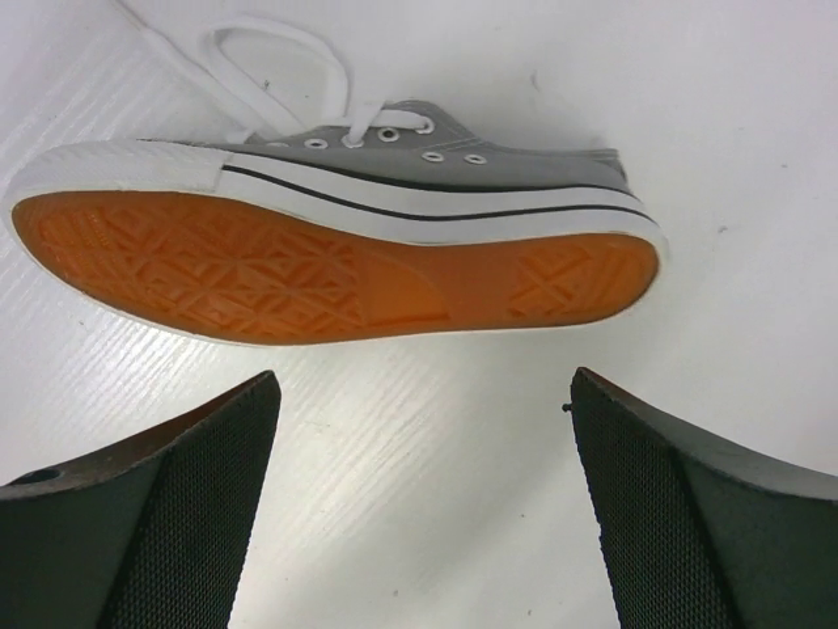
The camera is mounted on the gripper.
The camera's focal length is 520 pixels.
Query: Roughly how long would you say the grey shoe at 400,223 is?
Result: 0.231 m
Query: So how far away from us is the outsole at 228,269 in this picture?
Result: 0.185 m
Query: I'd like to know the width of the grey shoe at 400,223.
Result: 0.093 m
